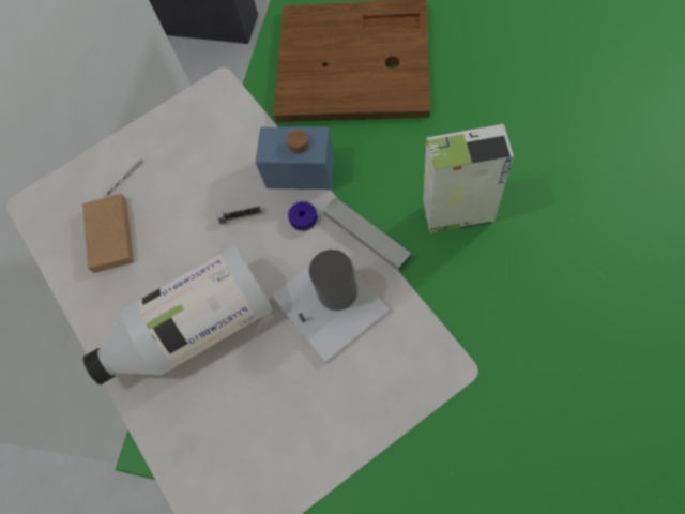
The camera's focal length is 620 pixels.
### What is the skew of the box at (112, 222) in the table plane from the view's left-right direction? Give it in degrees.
76 degrees

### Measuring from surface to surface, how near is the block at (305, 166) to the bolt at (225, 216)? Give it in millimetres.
23 millimeters

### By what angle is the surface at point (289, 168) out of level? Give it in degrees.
90 degrees

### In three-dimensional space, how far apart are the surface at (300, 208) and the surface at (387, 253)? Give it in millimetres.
100 millimeters

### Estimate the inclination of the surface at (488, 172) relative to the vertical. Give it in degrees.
0 degrees

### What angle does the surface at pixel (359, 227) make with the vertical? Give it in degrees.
89 degrees

